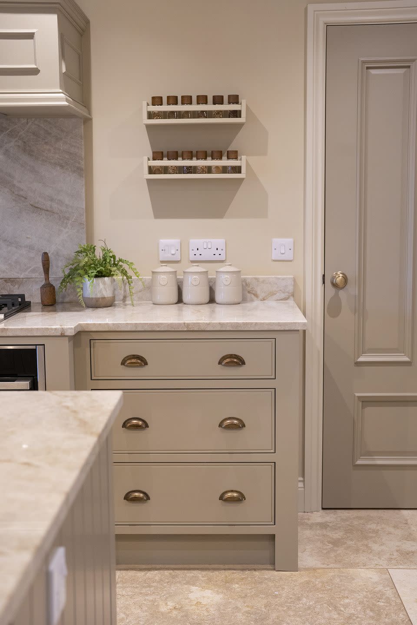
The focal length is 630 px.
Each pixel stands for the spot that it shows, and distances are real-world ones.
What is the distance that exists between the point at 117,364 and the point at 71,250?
0.73m

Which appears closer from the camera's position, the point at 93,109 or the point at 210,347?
the point at 210,347

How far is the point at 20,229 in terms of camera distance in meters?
2.88

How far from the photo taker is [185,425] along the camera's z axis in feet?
7.93

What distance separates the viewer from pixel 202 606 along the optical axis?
2203mm

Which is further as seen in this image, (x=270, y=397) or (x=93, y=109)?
(x=93, y=109)

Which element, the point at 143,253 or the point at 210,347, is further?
the point at 143,253

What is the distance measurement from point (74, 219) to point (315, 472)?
160cm

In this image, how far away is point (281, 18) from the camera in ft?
9.02

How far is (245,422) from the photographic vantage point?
94.8 inches

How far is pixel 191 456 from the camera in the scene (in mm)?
2424

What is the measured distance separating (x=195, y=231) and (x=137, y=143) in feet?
1.54

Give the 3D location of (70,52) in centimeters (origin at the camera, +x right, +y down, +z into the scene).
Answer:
(-56, -106, 258)

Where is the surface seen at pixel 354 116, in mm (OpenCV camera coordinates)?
(636, -856, 2762)

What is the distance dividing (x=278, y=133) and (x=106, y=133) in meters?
0.77

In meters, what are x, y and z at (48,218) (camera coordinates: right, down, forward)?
(-0.73, -0.43, 2.88)

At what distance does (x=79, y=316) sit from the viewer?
2514 mm

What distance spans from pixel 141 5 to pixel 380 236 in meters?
1.46

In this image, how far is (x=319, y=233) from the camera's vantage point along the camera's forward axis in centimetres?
283

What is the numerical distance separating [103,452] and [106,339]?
1.04 meters

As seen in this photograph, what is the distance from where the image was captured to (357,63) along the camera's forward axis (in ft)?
8.96
